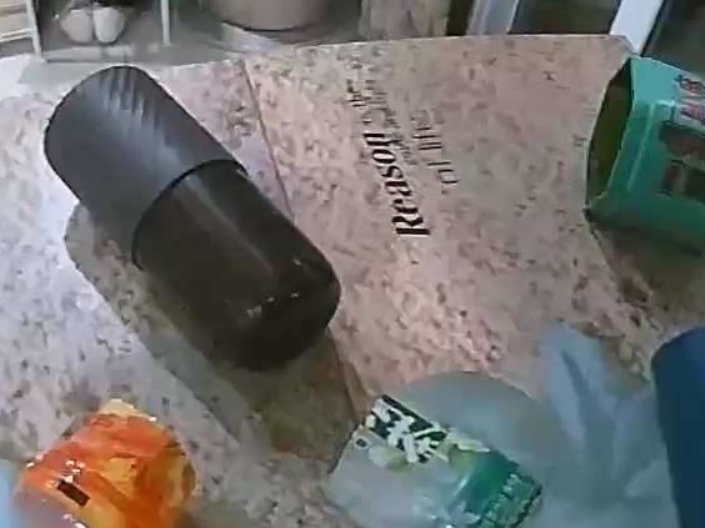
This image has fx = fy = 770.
Q1. Explaining to a person looking back at the camera: is the orange jar on their left or right relative to the green-labelled bottle at (436, 497)?
A1. right

Q2. Using clock directions with 12 straight ahead, is the large black cylinder at (193, 216) nearer 3 o'clock or 9 o'clock for someone in front of the camera facing it?
A2. 3 o'clock

Q3. Pushing the large black cylinder at (193, 216) in a straight line until it touches the green-labelled bottle at (436, 497): which way does the large black cylinder at (193, 216) travel in the camera's view, left or right?
A3. right

